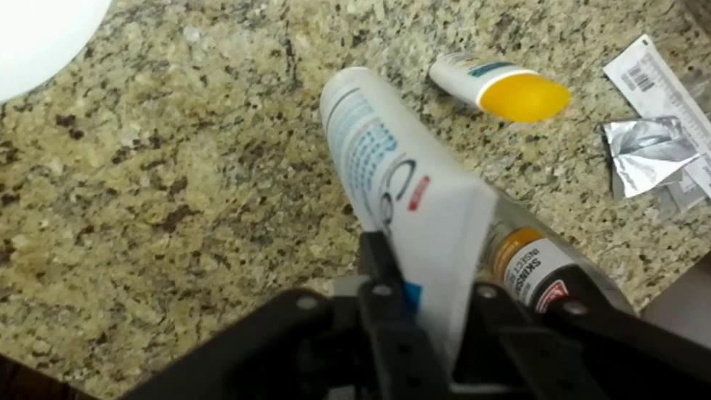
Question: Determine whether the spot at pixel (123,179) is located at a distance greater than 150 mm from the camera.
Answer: Yes.

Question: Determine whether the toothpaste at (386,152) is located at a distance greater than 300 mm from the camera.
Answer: No.

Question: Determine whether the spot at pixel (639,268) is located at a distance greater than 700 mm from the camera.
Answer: No.

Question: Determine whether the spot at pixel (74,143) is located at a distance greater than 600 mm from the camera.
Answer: No.

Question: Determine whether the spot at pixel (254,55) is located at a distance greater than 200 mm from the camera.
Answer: Yes.

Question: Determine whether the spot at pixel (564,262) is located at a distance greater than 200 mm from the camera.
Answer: Yes.

